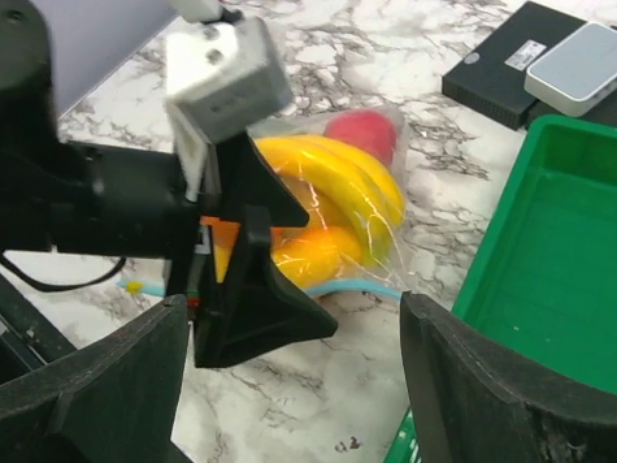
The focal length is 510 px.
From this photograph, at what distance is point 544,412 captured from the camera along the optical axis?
0.063 metres

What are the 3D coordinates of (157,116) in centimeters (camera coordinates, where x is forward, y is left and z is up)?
(67.4, 19.8, 15.1)

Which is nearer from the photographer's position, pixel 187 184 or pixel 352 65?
pixel 187 184

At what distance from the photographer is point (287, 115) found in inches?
24.52

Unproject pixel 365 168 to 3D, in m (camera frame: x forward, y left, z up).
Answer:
(0.429, -0.048, 0.053)

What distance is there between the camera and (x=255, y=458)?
41.5cm

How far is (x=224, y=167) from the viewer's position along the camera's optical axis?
0.318 m

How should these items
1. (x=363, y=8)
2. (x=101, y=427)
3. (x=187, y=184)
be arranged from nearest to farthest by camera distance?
(x=101, y=427) < (x=187, y=184) < (x=363, y=8)

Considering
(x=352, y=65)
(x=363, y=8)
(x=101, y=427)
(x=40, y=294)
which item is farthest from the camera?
(x=363, y=8)

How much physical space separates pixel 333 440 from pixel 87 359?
1.153 feet

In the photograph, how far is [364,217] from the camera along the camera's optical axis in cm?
40.8

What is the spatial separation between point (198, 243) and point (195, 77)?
90 millimetres

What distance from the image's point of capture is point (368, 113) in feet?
1.632

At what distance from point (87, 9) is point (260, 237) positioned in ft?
2.275

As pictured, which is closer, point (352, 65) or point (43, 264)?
point (43, 264)

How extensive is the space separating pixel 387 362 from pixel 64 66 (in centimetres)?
63.6

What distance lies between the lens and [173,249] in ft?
0.819

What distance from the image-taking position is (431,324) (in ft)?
0.375

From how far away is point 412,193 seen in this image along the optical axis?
1.709ft

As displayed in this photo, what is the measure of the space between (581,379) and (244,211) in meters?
0.321

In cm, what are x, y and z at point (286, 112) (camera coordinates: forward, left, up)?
(62.5, 2.7, 14.5)

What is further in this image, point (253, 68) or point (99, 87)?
point (99, 87)

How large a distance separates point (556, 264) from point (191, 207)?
34.5cm
